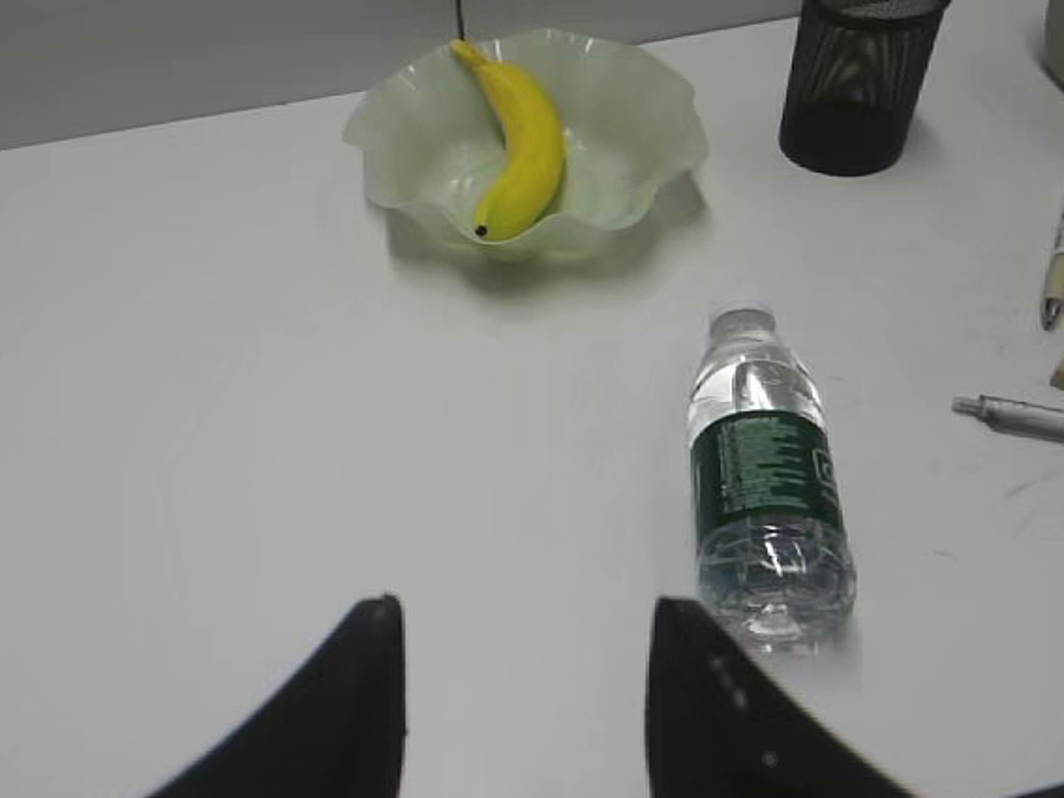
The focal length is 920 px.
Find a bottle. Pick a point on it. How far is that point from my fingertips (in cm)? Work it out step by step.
Where the fingertips would meet: at (524, 689), depth ≈ 12.0 cm
Bottle: at (772, 552), depth ≈ 34.9 cm
Ahead = object depth − fingertip depth = 34.9 − 12.0 = 22.9 cm
Right of the fingertips ≈ 9.9 cm
Down from the fingertips ≈ 1.6 cm
Distance = √(ahead² + right² + down²) = √(22.9² + 9.9² + 1.6²) = 25.0 cm
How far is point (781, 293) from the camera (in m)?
0.515
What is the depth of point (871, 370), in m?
0.473
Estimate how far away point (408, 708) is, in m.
0.370
